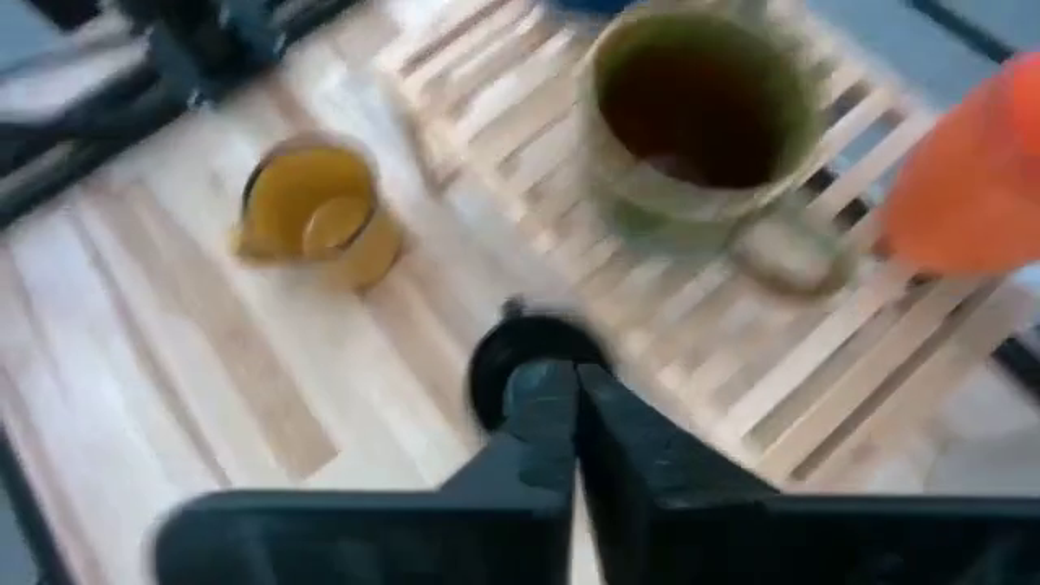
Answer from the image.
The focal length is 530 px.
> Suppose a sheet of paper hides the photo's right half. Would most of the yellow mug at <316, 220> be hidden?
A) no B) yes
A
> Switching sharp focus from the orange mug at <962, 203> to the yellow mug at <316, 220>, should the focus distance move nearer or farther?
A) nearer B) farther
B
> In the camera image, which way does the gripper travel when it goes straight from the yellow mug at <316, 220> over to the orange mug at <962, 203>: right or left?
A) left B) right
B
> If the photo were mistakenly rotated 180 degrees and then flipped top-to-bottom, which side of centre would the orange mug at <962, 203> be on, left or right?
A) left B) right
A
